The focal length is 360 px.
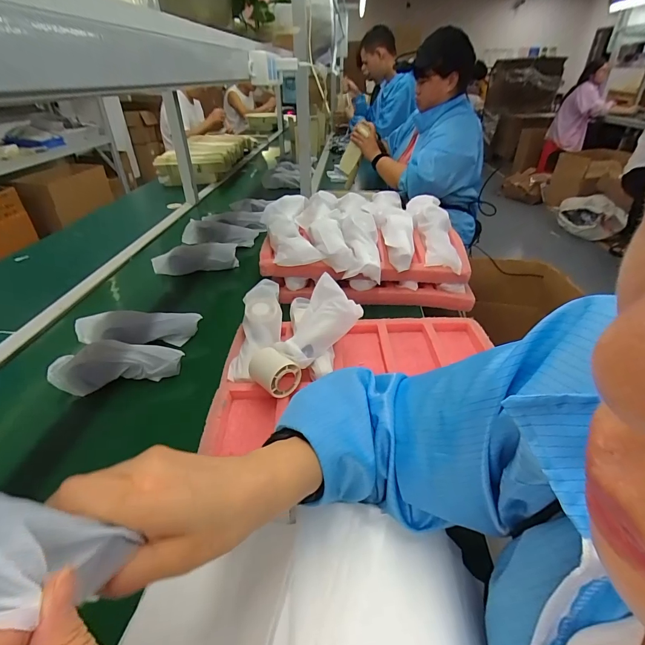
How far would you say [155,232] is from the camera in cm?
103.2

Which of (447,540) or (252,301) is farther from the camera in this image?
(252,301)

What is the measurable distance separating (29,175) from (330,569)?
2623mm

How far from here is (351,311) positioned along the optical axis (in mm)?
534

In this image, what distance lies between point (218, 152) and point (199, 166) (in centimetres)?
13.6

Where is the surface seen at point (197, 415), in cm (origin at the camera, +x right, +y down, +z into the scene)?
(-21.0, 15.6, 60.7)

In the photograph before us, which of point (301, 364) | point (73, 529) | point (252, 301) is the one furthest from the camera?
point (252, 301)

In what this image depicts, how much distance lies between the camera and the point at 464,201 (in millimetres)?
1312

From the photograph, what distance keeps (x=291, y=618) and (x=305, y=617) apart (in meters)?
0.011

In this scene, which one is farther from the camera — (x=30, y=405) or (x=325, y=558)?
(x=30, y=405)

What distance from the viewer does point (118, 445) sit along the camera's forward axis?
0.554m

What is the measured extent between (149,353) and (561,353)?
0.538 m

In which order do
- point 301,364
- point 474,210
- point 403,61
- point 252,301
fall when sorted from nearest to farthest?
point 301,364
point 252,301
point 403,61
point 474,210

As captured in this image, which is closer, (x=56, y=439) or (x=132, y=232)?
(x=56, y=439)

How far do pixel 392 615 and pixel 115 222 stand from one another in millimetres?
1196

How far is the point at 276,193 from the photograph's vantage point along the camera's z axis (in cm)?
147.1

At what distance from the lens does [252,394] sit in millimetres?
518

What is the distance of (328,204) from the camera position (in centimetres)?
87.2

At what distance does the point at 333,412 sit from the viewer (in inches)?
13.64

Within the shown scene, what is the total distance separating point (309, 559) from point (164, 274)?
0.710m

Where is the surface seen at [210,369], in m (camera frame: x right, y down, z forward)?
(-0.202, 0.085, 0.649)

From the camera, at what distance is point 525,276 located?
131.9 centimetres

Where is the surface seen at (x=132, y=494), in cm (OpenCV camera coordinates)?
(-10.4, 9.4, 19.7)
